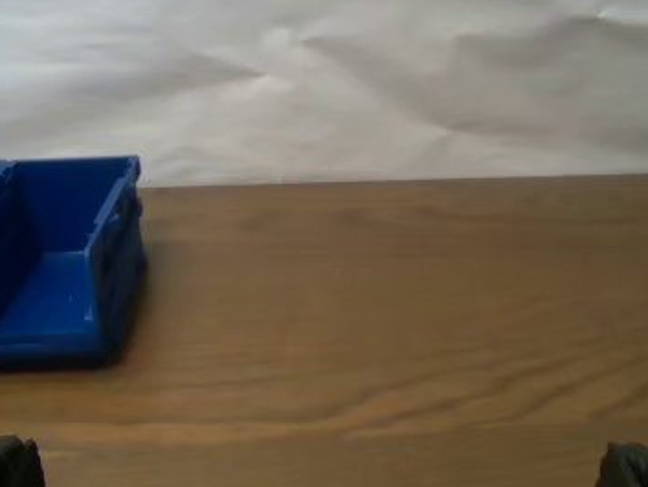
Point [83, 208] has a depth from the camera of 0.47 metres.
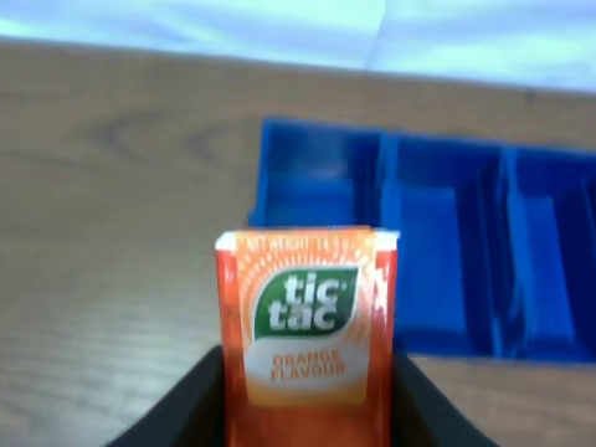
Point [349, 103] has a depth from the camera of 0.42 metres.
